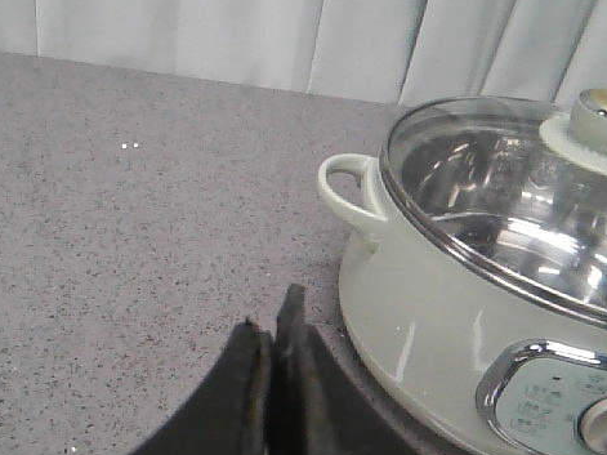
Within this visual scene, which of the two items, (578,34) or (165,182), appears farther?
(578,34)

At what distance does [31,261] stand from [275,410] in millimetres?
402

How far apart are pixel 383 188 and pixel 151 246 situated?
21.4 cm

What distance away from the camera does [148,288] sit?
0.46 metres

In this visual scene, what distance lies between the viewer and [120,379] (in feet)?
1.28

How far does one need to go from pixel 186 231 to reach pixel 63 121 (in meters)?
0.21

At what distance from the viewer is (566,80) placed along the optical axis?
78.3 centimetres

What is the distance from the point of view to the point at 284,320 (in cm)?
13.2

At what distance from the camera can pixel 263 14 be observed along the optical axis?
0.72 metres

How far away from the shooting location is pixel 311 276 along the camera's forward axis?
0.50 meters

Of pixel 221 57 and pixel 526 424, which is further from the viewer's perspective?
pixel 221 57

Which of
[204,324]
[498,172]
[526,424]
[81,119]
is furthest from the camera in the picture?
[81,119]

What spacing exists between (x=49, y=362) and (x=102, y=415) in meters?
0.05

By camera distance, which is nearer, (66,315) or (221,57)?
(66,315)

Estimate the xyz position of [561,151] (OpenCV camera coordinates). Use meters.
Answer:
(0.143, -0.042, 0.359)

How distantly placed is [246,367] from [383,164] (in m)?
0.29

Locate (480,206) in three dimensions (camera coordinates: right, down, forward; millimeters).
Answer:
(130, -15, 473)

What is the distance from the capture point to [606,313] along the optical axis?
0.29m

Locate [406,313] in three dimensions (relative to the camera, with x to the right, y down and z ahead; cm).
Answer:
(5.7, 4.8, 35.2)

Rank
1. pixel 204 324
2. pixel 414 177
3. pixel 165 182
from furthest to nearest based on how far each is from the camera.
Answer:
pixel 165 182 → pixel 204 324 → pixel 414 177

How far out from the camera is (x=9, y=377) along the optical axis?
0.38 meters

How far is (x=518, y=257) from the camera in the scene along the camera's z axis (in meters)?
0.48

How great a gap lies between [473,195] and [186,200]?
245mm
